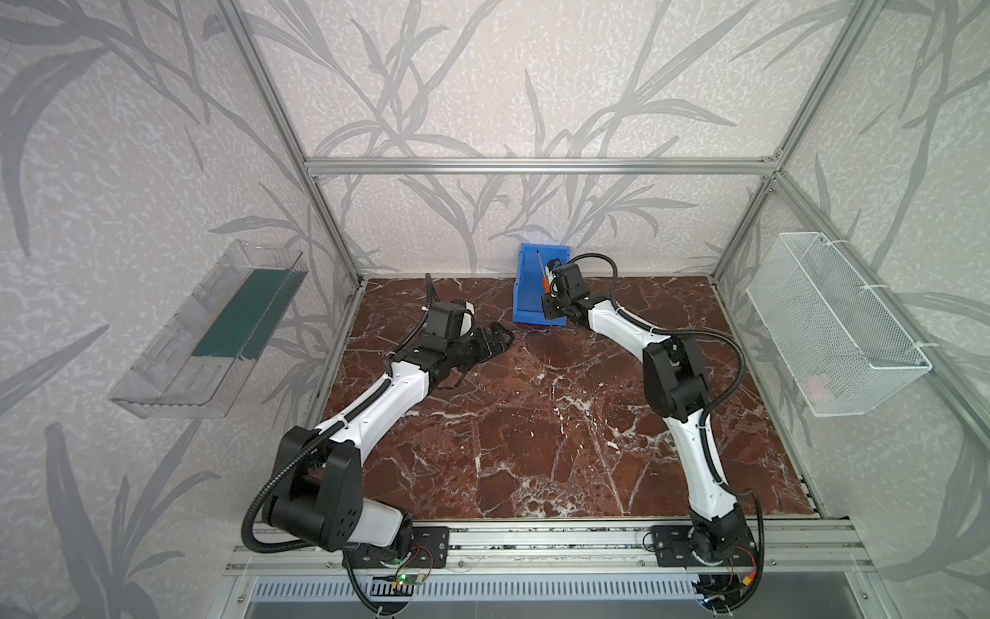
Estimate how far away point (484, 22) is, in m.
0.755
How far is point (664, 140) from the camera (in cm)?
94.2
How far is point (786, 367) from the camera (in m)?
0.798
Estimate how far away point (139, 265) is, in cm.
56.9
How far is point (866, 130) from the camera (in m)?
0.747
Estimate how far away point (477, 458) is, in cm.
86.8
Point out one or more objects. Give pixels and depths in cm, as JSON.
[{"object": "white wire mesh basket", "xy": [857, 364], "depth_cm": 62.3}, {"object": "horizontal aluminium frame bar", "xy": [312, 166], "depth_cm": 95.5}]
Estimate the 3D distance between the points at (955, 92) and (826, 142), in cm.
24.3
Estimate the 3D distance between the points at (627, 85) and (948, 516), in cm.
97.4
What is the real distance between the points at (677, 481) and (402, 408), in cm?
63.4
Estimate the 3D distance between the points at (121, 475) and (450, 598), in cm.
56.0
